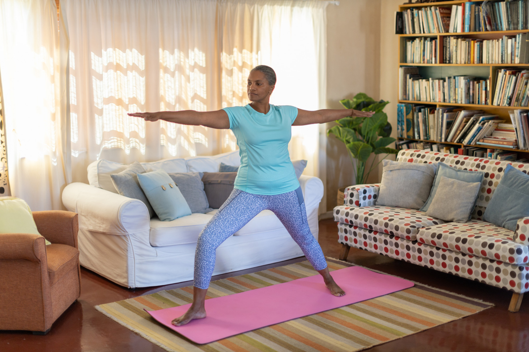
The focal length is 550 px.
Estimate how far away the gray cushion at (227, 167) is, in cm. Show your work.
Opposite edges: (219, 166), (237, 170)
True size ≈ 16.2 cm
Size in the image = √((237 − 219)² + (170 − 166)²) = 18 px
Depth = focal length × true size ÷ size in the image = 550 × 16.2 ÷ 18 = 495.0 cm
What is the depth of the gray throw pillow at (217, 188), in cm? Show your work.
Opposite edges: (218, 172), (218, 208)
True size ≈ 29.8 cm
Size in the image = 208 − 172 = 36 px
Depth = focal length × true size ÷ size in the image = 550 × 29.8 ÷ 36 = 455.3 cm
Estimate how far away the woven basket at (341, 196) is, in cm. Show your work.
Opposite edges: (341, 187), (339, 205)
True size ≈ 19.1 cm
Size in the image = √((341 − 339)² + (205 − 187)²) = 18 px
Depth = focal length × true size ÷ size in the image = 550 × 19.1 ÷ 18 = 583.6 cm
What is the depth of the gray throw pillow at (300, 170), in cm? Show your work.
Opposite edges: (298, 160), (298, 178)
True size ≈ 15.7 cm
Size in the image = 178 − 160 = 18 px
Depth = focal length × true size ÷ size in the image = 550 × 15.7 ÷ 18 = 479.7 cm
